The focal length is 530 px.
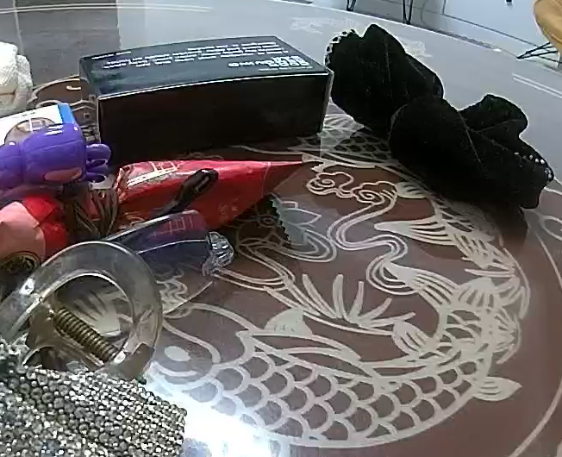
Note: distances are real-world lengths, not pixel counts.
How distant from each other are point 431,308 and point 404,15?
109.44 inches

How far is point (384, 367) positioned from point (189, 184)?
9.0cm

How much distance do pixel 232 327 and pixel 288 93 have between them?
133 mm

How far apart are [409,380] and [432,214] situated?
97 millimetres

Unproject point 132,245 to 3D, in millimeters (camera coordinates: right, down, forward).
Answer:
(-49, 5, 172)

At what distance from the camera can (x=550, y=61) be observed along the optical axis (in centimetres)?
231.0

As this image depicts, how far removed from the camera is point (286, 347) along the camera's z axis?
0.163m

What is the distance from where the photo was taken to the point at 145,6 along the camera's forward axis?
1.656 feet

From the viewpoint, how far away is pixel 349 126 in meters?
0.294

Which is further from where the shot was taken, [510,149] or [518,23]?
[518,23]

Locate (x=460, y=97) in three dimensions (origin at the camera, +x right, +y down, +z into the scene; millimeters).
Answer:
(128, -99, 362)

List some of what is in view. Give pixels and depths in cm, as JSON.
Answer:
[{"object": "rhinestone bow hair clip", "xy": [33, 413], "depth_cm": 9.1}, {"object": "black box", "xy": [207, 90], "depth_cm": 23.6}, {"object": "red packet", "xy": [172, 184], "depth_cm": 18.4}]

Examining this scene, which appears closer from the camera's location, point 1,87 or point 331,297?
point 331,297

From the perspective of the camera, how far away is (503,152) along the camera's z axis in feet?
0.753

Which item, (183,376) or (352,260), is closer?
(183,376)

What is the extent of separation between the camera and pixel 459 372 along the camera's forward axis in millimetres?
162

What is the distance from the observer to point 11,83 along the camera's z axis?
226 millimetres

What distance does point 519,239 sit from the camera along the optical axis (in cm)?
23.0
